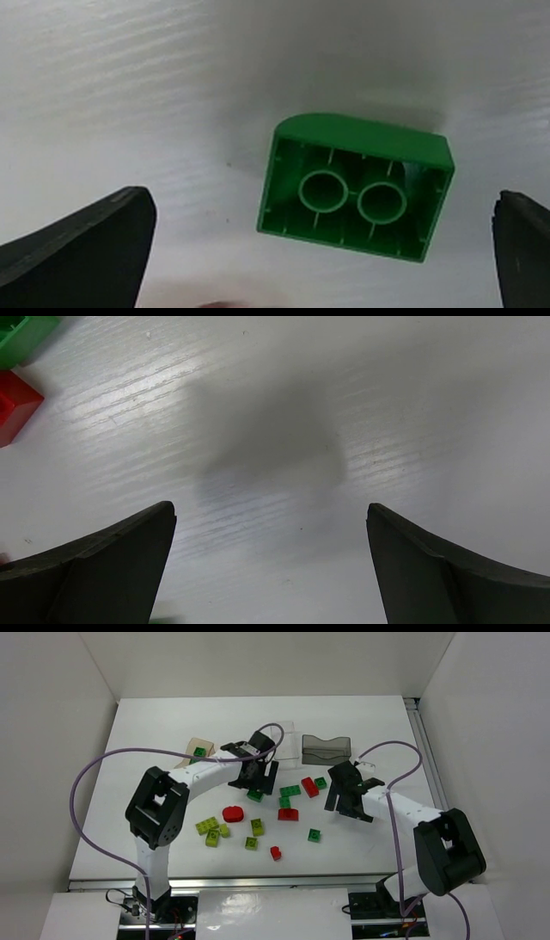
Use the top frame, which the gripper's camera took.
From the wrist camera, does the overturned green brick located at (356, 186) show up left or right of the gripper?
I'd say right.
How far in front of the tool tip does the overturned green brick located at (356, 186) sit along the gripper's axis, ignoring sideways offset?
Something like 1.1 centimeters.
